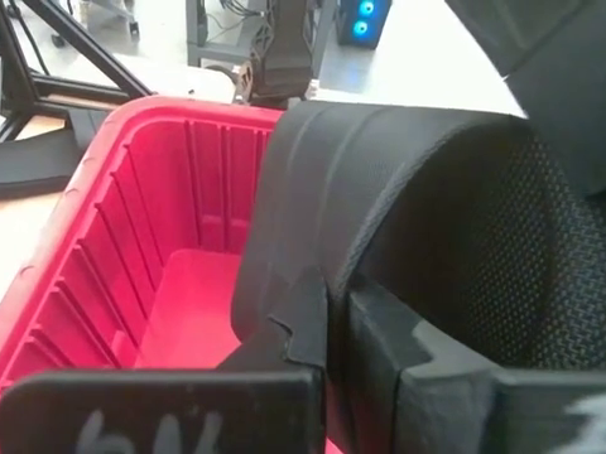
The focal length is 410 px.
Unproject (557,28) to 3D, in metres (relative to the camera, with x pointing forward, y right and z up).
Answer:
(0.092, 0.056, 0.044)

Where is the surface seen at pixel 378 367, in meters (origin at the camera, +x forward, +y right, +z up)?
(0.062, 0.011, -0.021)

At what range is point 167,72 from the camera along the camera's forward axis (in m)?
0.703

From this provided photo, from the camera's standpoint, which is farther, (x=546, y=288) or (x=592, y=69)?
(x=546, y=288)

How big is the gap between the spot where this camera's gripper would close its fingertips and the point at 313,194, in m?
0.030

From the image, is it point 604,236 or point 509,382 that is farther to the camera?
point 604,236

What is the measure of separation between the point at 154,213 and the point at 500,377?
15.96 inches

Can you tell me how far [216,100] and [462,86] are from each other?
7.603 feet

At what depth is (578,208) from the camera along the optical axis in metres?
0.101

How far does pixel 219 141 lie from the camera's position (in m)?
0.372

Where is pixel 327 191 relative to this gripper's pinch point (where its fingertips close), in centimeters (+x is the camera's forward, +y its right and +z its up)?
(0.6, 0.1, 2.8)

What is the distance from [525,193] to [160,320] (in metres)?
0.403

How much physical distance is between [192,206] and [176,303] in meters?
0.111

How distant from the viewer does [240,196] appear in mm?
424

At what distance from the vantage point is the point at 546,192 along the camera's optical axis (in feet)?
0.356

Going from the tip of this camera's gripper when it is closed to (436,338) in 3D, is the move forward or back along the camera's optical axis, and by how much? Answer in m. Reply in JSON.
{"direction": "back", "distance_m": 0.039}

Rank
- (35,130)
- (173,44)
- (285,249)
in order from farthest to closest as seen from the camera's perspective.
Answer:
(173,44) → (35,130) → (285,249)

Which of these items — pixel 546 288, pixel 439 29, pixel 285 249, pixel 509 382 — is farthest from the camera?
pixel 439 29

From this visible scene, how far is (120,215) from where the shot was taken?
33.4 cm

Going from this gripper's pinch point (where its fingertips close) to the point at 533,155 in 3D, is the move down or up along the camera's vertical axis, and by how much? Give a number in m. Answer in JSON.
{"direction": "up", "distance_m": 0.037}

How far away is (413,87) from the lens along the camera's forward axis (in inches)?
97.72

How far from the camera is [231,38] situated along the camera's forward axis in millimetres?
2021

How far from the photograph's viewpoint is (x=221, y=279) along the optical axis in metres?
0.477

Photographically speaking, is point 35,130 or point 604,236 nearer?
point 604,236

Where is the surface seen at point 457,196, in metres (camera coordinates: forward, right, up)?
(0.124, 0.046, 0.009)

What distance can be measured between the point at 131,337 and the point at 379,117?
14.45 inches

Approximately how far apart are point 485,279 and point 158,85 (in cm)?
67.4
